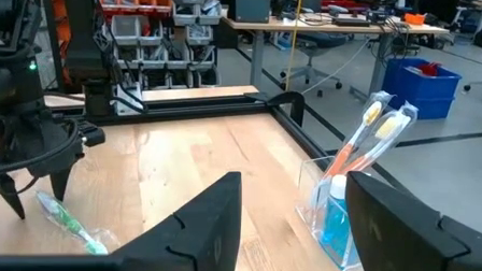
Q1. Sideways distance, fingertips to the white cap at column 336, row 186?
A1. right 7.9 centimeters

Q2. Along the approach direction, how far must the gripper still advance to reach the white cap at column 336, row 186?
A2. approx. 26.3 centimeters

